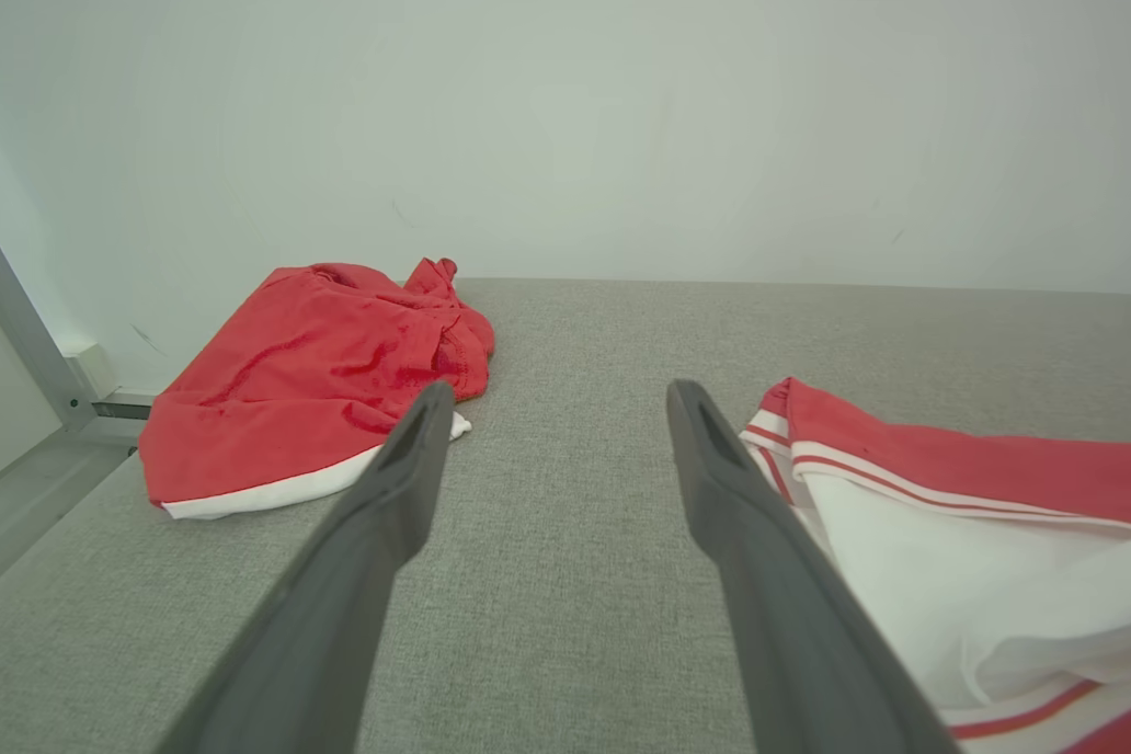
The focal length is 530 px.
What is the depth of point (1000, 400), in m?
0.289
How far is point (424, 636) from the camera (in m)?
0.204
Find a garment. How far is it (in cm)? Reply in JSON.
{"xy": [277, 412], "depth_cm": 27.7}
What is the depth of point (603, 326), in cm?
38.8
